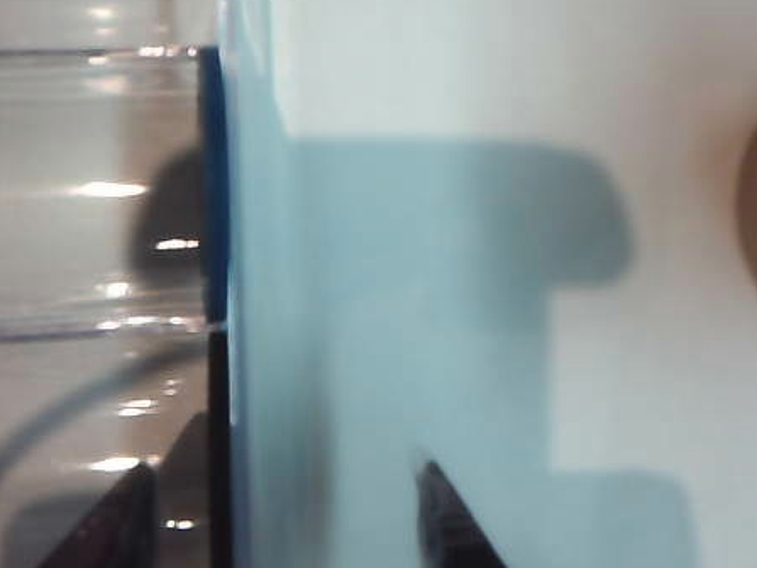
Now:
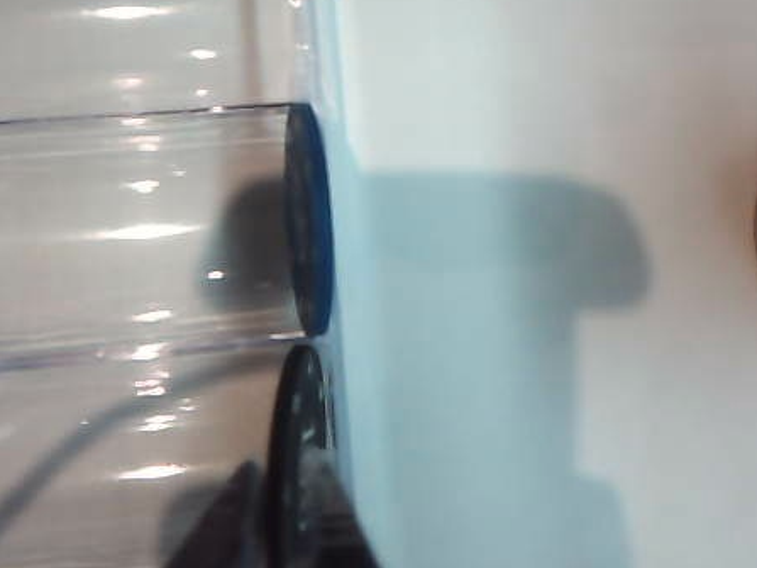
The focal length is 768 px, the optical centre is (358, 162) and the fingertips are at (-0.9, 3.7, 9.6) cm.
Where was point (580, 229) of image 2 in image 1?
[553, 198]
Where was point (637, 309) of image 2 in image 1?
[617, 286]
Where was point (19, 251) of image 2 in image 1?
out of view
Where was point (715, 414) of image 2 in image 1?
[699, 403]
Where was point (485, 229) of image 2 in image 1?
[441, 199]
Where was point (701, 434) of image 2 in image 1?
[684, 424]
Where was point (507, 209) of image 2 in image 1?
[468, 176]
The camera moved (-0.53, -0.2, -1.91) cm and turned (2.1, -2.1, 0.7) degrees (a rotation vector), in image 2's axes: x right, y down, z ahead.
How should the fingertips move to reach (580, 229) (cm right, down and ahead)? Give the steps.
Match in image 1: (553, 198)
Lens distortion: small
Without the rotation = (553, 198) rotated by (-2.1, 2.1, -0.7) degrees = (584, 224)
Parallax in y = 224 - 229 = -5 px, too small to triangulate
Depth ≈ 15.3 cm
Right of the camera = (x - centre x) · depth / focal length = (580 - 358) · 15.3 / 768 = 4.4 cm
Down from the camera = (y - centre y) · depth / focal length = (229 - 162) · 15.3 / 768 = 1.3 cm
From the fingertips = (right, down, depth) - fingertips = (4.4, 1.3, 15.3) - (-0.9, 3.7, 9.6) = (5.3, -2.4, 5.7) cm
Between the fingers? no
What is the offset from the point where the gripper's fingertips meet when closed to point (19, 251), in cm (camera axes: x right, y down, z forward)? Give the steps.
Match in image 1: out of view, so can't triangulate
Depth ≈ 14.3 cm
Right of the camera = (x - centre x) · depth / focal length = (19 - 358) · 14.3 / 768 = -6.3 cm
Down from the camera = (y - centre y) · depth / focal length = (251 - 162) · 14.3 / 768 = 1.7 cm
From the fingertips = (right, down, depth) - fingertips = (-6.3, 1.7, 14.3) - (-0.9, 3.7, 9.6) = (-5.4, -2.0, 4.7) cm
Between the fingers? no
